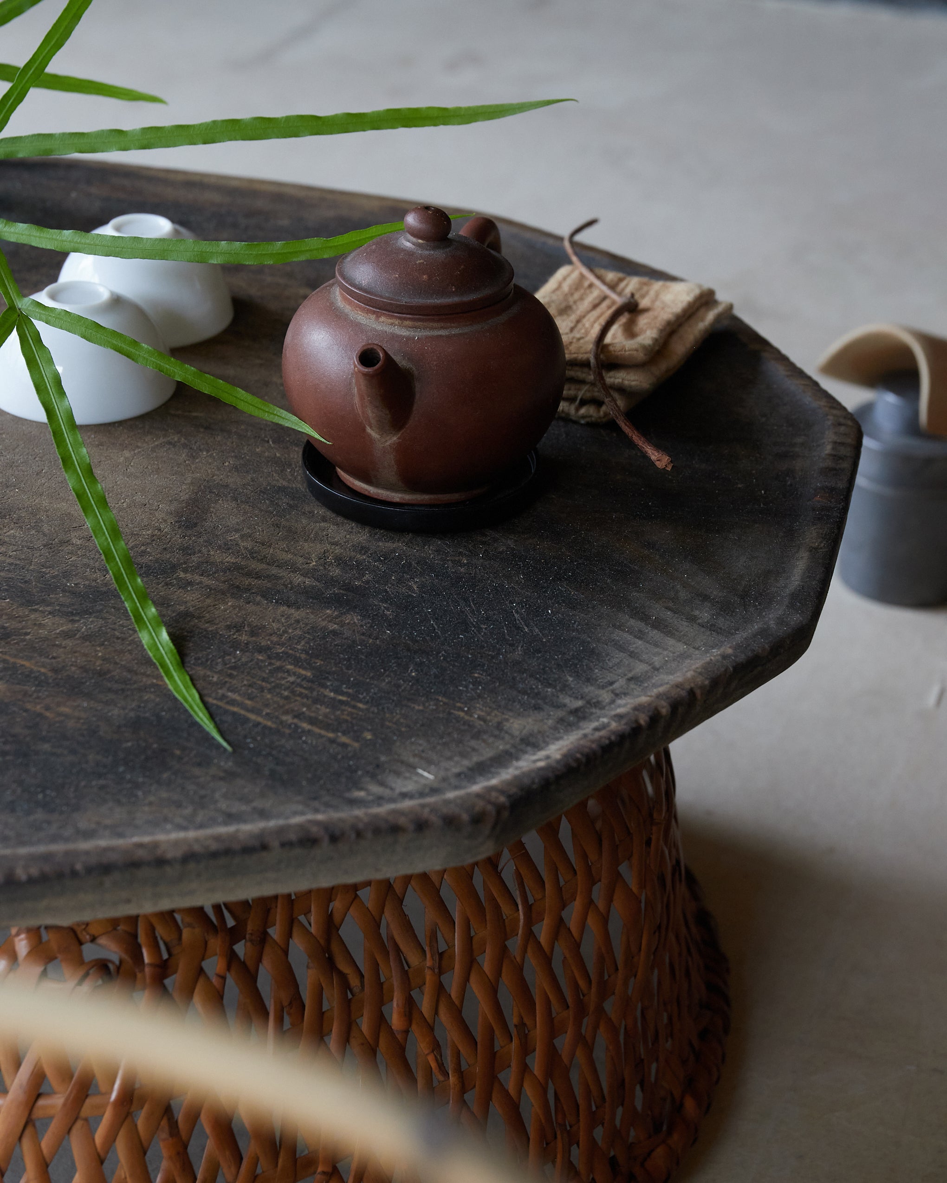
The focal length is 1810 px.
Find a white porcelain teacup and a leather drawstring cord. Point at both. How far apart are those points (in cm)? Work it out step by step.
White porcelain teacup: pixel (160, 282), depth ≈ 61.3 cm
Leather drawstring cord: pixel (598, 345), depth ≈ 58.1 cm
Gap in the image plane ≈ 14.9 cm
Depth gap = 61.3 − 58.1 = 3.2 cm
Straight-line distance = √(gap in the image plane² + depth gap²) = √(14.9² + 3.2²) = 15.2 cm
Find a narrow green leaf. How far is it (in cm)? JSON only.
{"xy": [106, 522], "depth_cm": 48.2}
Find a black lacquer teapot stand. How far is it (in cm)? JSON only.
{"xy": [424, 515], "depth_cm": 52.7}
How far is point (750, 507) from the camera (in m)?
0.544
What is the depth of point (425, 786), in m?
0.442
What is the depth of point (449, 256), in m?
0.504
